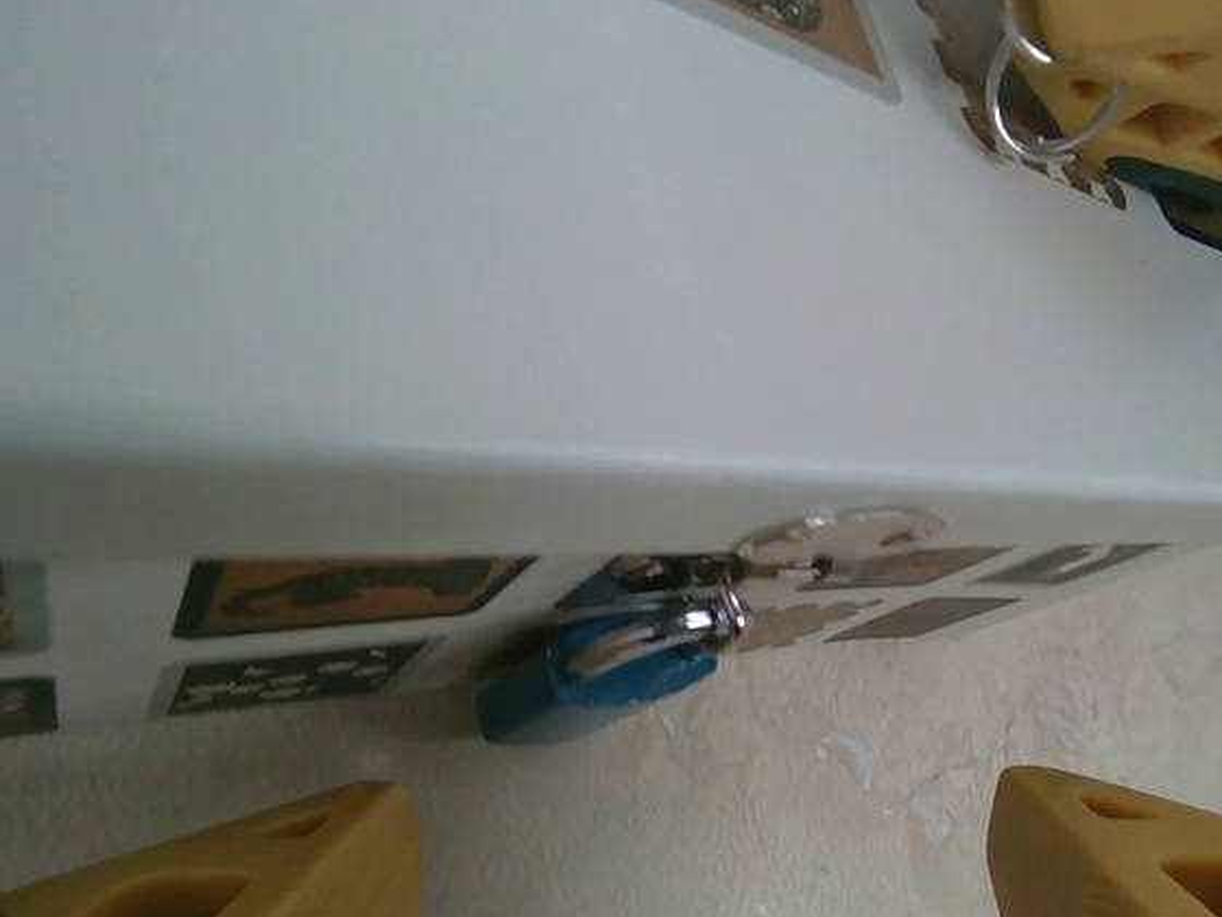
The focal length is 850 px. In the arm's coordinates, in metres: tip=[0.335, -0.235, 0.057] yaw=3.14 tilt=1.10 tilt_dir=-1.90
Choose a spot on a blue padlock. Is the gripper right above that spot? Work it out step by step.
Blue padlock: pixel (607, 667)
Where the gripper would land: (544, 856)
Gap right in the image ≈ -0.010 m, after correcting for the viewing angle (in raw pixels, the point is right of the landing spot)
Gap up in the image ≈ 0.016 m
Image right, in the arm's axes = (cos(yaw), sin(yaw)) = (cos(3.14), sin(3.14)) = (-1.000, 0.002)
Image up, in the arm's axes = (-sin(yaw), cos(yaw)) = (-0.002, -1.000)
Move = gap right × image right + gap up × image up = -0.010 × (-1.000, 0.002) + 0.016 × (-0.002, -1.000) = (0.010, -0.016) m
New position = tip + move = (0.335, -0.235) + (0.010, -0.016) = (0.345, -0.251) m
Length of the move = √(0.010² + (-0.016)²) = 0.019 m
Lined up (within 0.02 m)? 0.019 < 0.02, so yes
